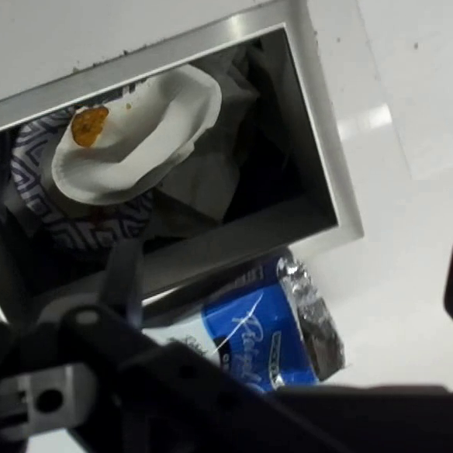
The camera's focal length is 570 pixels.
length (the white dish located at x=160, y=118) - 179 millimetres.
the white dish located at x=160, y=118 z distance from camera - 513 millimetres.
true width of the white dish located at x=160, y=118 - 90 millimetres.
